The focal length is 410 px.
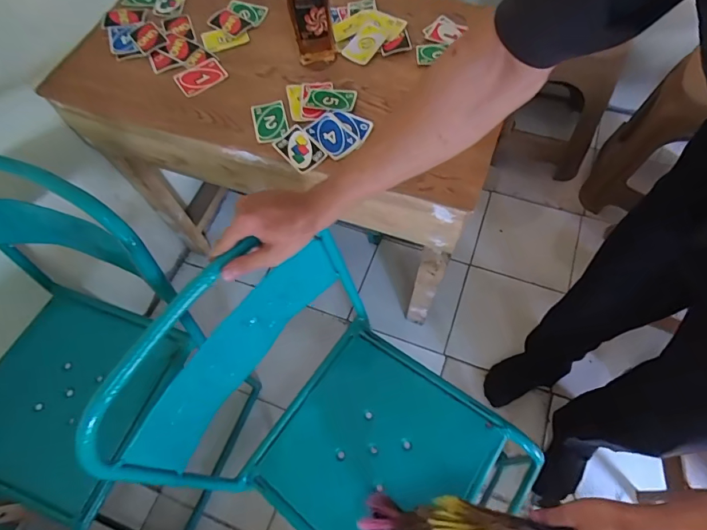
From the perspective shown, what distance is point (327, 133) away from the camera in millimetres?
674

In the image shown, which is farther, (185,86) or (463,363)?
(463,363)

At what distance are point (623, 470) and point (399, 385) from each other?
715mm

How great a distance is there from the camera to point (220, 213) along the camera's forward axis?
1.333m

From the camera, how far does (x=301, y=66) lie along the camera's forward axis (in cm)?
74.7

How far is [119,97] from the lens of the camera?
72.1cm

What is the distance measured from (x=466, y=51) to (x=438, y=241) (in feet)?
1.352

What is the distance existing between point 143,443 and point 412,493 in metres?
0.421

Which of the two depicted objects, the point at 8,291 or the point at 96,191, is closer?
the point at 8,291

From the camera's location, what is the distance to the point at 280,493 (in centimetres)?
69.4

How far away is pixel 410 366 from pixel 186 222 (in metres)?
0.770

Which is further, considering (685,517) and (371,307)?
(371,307)

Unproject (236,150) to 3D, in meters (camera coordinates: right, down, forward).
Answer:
(-0.195, -0.190, 0.688)

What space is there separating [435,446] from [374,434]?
107 millimetres

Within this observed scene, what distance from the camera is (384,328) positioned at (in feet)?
3.980

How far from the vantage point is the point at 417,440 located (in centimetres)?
71.2

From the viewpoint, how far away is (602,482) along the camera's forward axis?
42.06 inches

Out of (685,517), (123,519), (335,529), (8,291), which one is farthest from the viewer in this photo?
(123,519)

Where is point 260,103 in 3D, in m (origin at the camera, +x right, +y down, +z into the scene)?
(-0.162, -0.282, 0.717)

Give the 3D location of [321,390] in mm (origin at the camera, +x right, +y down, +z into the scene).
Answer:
(-58, 228, 762)

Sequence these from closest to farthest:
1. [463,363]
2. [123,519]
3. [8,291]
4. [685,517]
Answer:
1. [685,517]
2. [8,291]
3. [123,519]
4. [463,363]

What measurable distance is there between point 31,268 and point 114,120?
339 millimetres

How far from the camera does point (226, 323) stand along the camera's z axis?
0.554 metres
